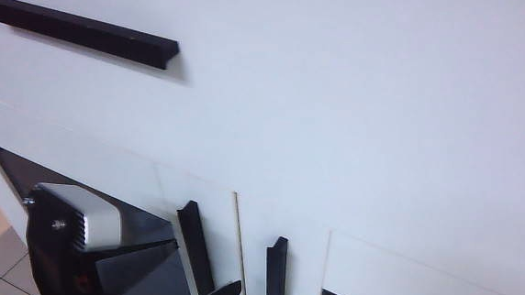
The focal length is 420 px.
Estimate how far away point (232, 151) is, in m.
0.258
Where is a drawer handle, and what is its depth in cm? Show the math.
Pixel: (145, 49)
Opposite edges: (71, 42), (77, 16)
Size in pixels = sqrt((77 - 71)**2 + (42 - 16)**2) = 27 px
Real size ~ 1.5 cm
Depth = focal length * real size / size in pixels = 420 * 1.5 / 27 = 23.3 cm
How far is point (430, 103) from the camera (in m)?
0.173
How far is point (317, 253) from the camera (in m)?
0.285
